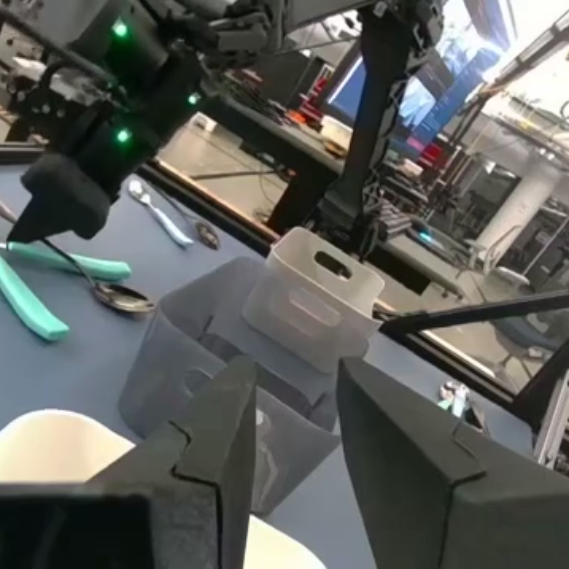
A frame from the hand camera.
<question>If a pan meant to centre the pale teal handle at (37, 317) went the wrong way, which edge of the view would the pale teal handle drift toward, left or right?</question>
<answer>Left</answer>
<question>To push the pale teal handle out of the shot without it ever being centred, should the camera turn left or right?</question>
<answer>Right</answer>
